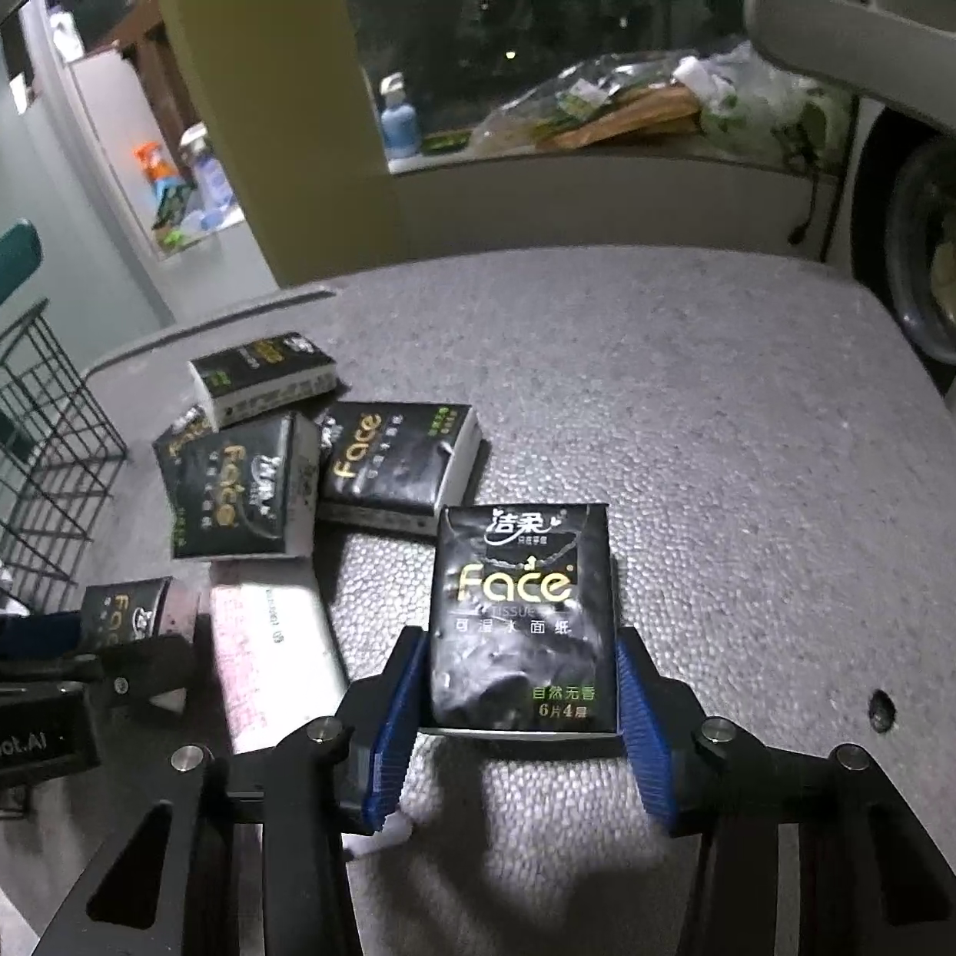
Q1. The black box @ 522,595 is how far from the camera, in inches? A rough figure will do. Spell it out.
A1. five inches

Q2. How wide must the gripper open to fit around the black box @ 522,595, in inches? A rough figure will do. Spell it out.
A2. two inches

